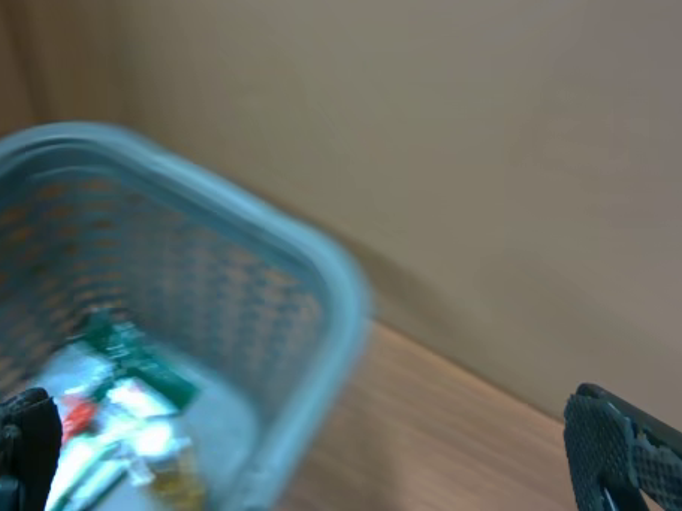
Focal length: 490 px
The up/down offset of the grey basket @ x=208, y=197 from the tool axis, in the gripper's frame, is 5.5 cm down.
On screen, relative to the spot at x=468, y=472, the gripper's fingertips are higher.
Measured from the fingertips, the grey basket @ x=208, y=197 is 28.1 cm away.
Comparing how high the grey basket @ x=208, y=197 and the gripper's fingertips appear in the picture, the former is higher.
